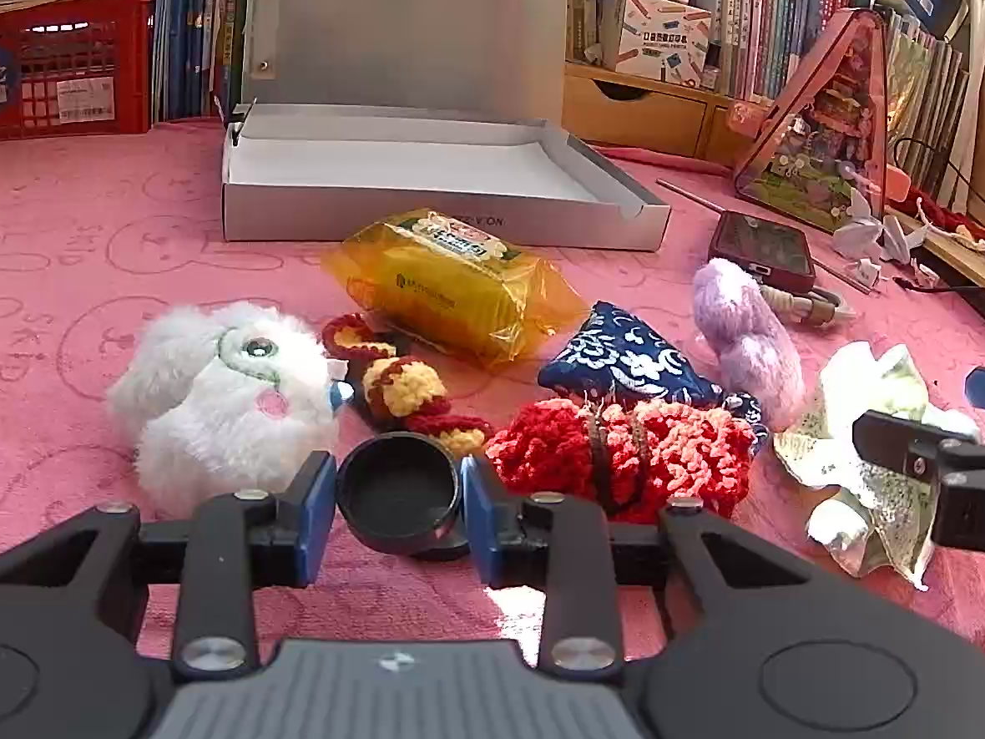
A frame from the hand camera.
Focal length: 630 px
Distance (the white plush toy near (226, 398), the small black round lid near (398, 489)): 6.2 centimeters
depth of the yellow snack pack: 25.9 centimeters
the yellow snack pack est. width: 5.5 centimeters
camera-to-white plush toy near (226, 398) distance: 18.1 centimeters
